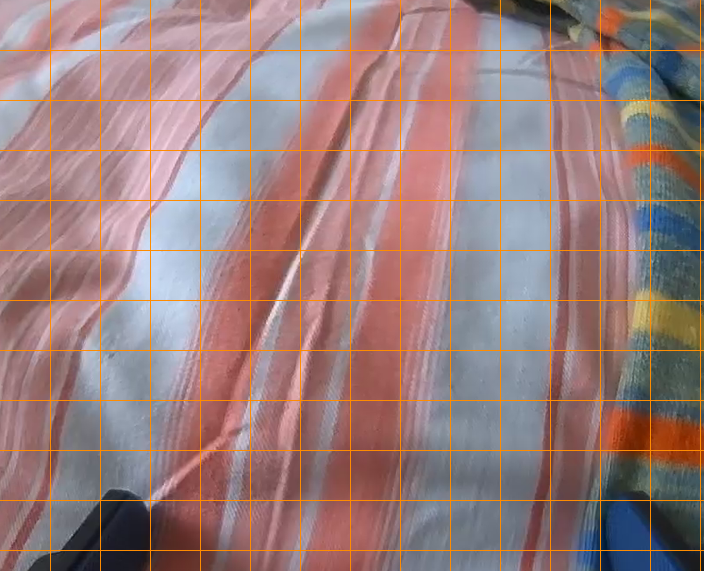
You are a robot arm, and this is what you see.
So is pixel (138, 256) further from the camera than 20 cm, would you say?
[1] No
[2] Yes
[1] No

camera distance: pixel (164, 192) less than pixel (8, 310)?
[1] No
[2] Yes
[1] No

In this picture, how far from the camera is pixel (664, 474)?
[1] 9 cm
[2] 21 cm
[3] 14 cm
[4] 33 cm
[1] 9 cm

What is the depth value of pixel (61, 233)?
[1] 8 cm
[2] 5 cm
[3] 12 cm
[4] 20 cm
[3] 12 cm

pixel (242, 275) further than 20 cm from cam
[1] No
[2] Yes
[1] No

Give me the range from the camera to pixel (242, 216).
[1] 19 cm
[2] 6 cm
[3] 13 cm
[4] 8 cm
[3] 13 cm

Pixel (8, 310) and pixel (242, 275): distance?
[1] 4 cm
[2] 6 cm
[2] 6 cm

